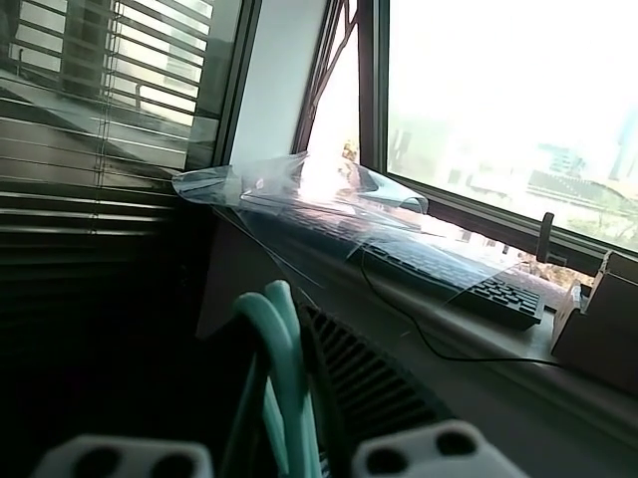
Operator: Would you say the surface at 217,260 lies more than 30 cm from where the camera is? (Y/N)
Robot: Y
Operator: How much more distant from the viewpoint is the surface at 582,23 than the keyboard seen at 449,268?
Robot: roughly 19.1 cm
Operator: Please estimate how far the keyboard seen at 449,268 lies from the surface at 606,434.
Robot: roughly 24.8 cm
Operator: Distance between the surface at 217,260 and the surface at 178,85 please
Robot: roughly 30.5 cm
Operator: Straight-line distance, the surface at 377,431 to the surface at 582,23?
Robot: roughly 90.5 cm
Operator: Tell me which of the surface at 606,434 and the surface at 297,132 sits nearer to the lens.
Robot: the surface at 606,434
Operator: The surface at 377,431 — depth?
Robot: roughly 8.4 cm
